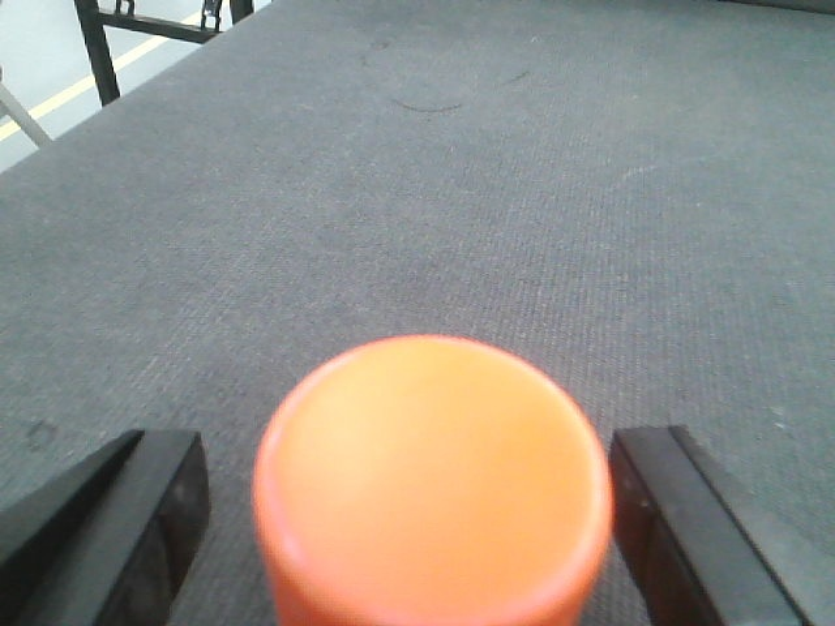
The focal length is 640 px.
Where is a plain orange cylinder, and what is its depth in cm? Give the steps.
Location: (433, 489)
Opposite edges: (253, 480), (608, 480)
Apparent size = 608 - 253 = 355 px
Real size: about 4.3 cm
Distance = focal length * real size / apparent size = 640 * 4.3 / 355 = 7.8 cm
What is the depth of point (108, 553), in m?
0.074
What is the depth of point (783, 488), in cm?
15.7
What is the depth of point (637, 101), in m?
0.315
